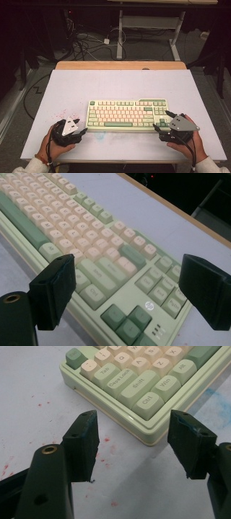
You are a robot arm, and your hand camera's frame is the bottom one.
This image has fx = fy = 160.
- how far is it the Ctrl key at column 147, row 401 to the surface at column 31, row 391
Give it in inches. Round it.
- Roughly 7 inches.
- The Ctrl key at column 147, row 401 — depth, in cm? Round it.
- Depth: 13 centimetres.
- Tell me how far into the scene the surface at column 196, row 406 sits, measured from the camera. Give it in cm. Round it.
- That's 14 centimetres.
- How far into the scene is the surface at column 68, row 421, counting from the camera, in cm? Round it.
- 18 centimetres.
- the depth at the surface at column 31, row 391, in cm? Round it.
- 22 centimetres or so.
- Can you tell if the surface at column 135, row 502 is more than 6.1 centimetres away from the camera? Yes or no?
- Yes.
